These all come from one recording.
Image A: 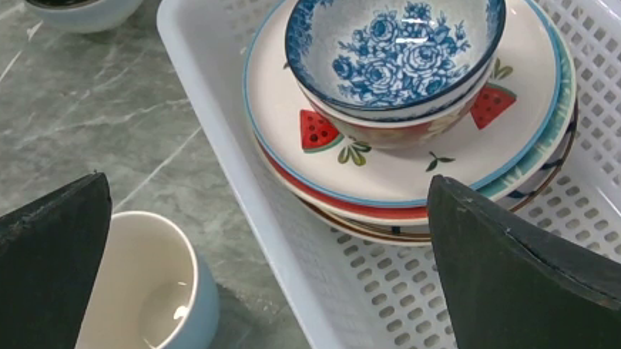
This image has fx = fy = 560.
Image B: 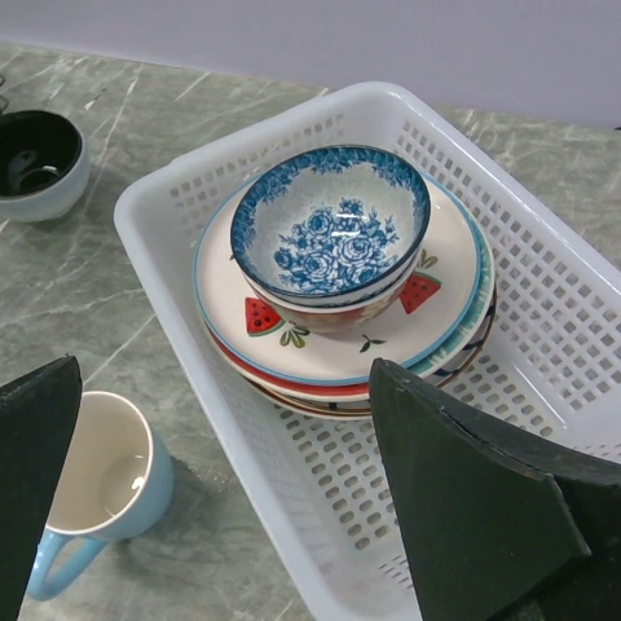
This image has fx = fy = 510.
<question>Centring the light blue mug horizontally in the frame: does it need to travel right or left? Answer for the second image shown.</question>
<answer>right</answer>
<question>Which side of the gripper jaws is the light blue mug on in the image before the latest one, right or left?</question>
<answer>left</answer>
